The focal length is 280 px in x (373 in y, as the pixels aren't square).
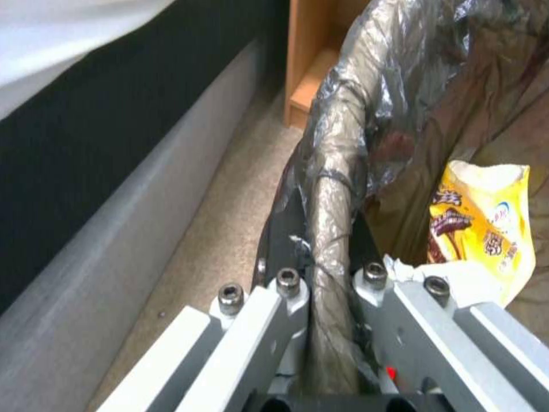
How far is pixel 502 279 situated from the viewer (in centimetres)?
22.3

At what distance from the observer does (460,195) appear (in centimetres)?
23.1

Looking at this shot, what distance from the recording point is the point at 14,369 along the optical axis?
282mm

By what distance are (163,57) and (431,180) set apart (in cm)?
30.4

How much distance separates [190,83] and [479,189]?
355 mm

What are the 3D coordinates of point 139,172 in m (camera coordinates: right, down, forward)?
(-0.181, -0.034, 0.374)

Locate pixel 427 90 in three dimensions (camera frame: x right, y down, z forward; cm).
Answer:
(7.6, -4.3, 13.9)

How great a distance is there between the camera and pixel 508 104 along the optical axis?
189 mm

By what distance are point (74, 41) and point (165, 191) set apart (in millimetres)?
233

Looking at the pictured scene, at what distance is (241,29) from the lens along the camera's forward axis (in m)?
0.480

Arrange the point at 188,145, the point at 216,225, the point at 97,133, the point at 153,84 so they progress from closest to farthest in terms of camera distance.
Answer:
the point at 97,133, the point at 153,84, the point at 188,145, the point at 216,225

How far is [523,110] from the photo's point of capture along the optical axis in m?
0.188

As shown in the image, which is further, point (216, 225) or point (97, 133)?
point (216, 225)

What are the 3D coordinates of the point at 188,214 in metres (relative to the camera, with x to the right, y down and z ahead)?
(-0.164, 0.012, 0.537)

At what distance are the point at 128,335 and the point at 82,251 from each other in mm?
181

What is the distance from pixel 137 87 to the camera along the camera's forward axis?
315 mm

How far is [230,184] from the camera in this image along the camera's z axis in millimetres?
607

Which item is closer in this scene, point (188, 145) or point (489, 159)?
point (489, 159)

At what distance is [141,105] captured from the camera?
1.080ft

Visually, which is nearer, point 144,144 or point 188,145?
point 144,144

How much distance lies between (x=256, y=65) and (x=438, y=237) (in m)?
0.543

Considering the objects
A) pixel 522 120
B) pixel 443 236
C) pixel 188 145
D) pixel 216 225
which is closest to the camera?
pixel 522 120

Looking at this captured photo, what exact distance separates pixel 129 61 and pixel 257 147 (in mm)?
387
